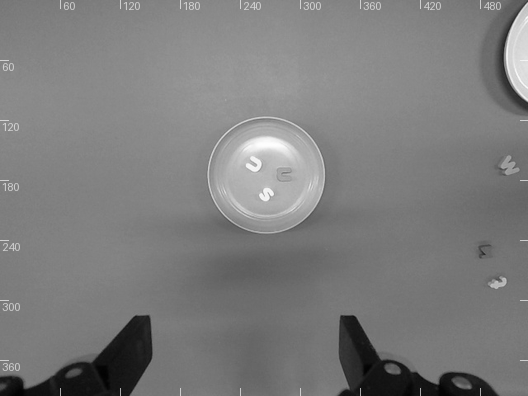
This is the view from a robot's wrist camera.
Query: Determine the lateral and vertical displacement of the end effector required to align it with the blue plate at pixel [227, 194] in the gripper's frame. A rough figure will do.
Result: 2 in left, 2 in up.
